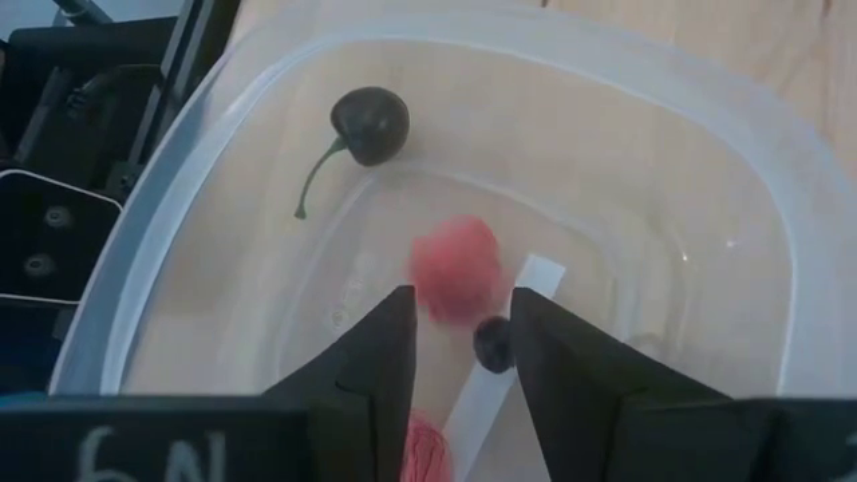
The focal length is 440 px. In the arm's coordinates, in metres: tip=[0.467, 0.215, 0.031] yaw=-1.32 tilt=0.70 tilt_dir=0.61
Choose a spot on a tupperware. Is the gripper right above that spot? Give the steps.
Tupperware: pixel (696, 147)
Spot straight below the gripper: (485, 324)
Error right in the picture ≈ 0.067 m
Error up in the picture ≈ 0.052 m
Picture right, in the arm's axes = (cos(yaw), sin(yaw)) = (cos(-1.32), sin(-1.32)) = (0.248, -0.969)
Picture up, in the arm's axes = (-sin(yaw), cos(yaw)) = (0.969, 0.248)
Move = error right × picture right + error up × picture up = 0.067 × (0.248, -0.969) + 0.052 × (0.969, 0.248) = (0.067, -0.052) m
Target = tip + move = (0.467, 0.215) + (0.067, -0.052) = (0.534, 0.163) m
Distance to move = √(0.067² + (-0.052)²) = 0.085 m
Lined up (within 0.02 m)? 0.085 ≥ 0.02, so no
